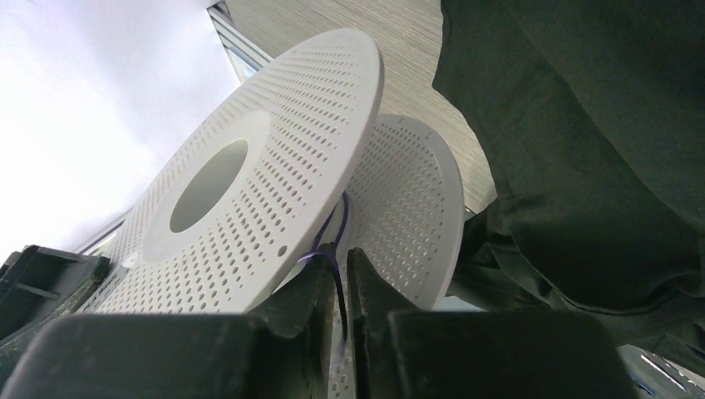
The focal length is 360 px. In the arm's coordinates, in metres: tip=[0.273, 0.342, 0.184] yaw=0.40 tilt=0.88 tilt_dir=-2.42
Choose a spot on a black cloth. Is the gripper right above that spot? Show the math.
Black cloth: pixel (571, 76)
Where the gripper would land: (394, 202)
Gap right in the picture: about 0.012 m
Gap up in the picture: about 0.007 m
Picture right, in the arm's axes = (cos(yaw), sin(yaw)) = (cos(0.40), sin(0.40)) = (0.921, 0.389)
Picture up, in the arm's axes = (-sin(yaw), cos(yaw)) = (-0.389, 0.921)
Move = gap right * picture right + gap up * picture up = 0.012 * (0.921, 0.389) + 0.007 * (-0.389, 0.921) = (0.008, 0.011) m
Goal = tip + move = (0.273, 0.342) + (0.008, 0.011) = (0.281, 0.353) m
Length of the move = sqrt(0.008^2 + 0.011^2) = 0.014 m
Lined up (within 0.02 m)? 0.014 < 0.02, so yes
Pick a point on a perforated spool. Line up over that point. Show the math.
Perforated spool: pixel (209, 268)
Where the gripper would land: (394, 202)
Gap right in the picture: about -0.019 m
Gap up in the picture: about 0.022 m (measured parallel to the ground, though from here the point appears below the landing spot)
Picture right, in the arm's axes = (cos(yaw), sin(yaw)) = (cos(0.40), sin(0.40)) = (0.921, 0.389)
Picture up, in the arm's axes = (-sin(yaw), cos(yaw)) = (-0.389, 0.921)
Move = gap right * picture right + gap up * picture up = -0.019 * (0.921, 0.389) + 0.022 * (-0.389, 0.921) = (-0.026, 0.013) m
Goal = tip + move = (0.273, 0.342) + (-0.026, 0.013) = (0.247, 0.355) m
Length of the move = sqrt((-0.026)^2 + 0.013^2) = 0.029 m
Already lined up (within 0.02 m)? 0.029 >= 0.02, so no
